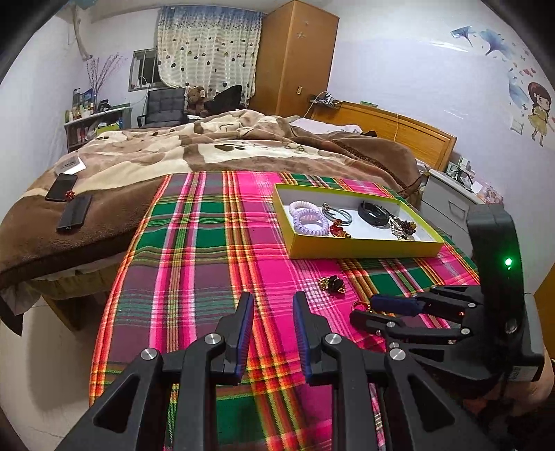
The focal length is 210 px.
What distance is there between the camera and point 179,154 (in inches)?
26.71

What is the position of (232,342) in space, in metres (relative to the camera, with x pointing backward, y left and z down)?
(-0.077, 0.017, 0.039)

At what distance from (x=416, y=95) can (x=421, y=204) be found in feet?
3.17

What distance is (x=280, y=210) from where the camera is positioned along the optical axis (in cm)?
29.0

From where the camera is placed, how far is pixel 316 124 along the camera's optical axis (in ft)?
5.12

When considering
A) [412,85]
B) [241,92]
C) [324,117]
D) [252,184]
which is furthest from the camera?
[241,92]

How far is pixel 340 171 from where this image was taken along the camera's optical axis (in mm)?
772

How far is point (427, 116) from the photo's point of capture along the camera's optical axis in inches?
39.93

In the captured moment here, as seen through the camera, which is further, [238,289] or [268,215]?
[268,215]

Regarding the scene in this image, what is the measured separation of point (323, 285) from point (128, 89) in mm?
2838

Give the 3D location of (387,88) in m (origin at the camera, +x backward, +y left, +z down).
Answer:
(-1.212, -0.918, -1.253)

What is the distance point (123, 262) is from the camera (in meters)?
0.20

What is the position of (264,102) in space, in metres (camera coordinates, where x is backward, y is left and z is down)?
(-1.974, 0.119, -1.533)

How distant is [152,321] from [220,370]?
0.397 feet

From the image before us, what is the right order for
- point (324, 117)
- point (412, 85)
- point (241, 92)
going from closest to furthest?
point (412, 85), point (324, 117), point (241, 92)

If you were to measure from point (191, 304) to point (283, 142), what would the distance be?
102.9 cm

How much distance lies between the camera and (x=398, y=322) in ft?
0.46

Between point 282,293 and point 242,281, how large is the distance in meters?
0.04

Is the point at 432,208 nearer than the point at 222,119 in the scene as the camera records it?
Yes

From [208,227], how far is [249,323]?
0.20 metres

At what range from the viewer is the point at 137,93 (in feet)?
5.27

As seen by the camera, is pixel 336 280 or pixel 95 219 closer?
pixel 336 280

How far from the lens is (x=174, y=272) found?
0.20 m
